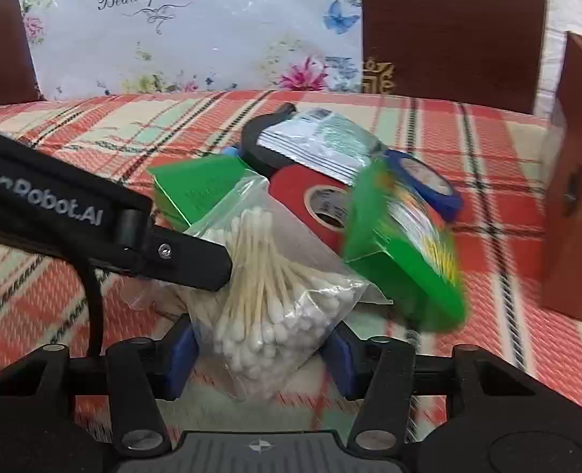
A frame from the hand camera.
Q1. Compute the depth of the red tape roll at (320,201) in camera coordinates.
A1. Close to 20.0 cm.

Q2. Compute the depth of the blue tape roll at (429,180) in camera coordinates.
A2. Close to 22.1 cm.

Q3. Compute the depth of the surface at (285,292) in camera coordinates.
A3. Close to 12.1 cm.

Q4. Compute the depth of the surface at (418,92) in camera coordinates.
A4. Close to 40.6 cm.

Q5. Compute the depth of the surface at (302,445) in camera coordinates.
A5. Close to 5.6 cm.

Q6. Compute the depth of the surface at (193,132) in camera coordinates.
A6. Close to 33.1 cm.

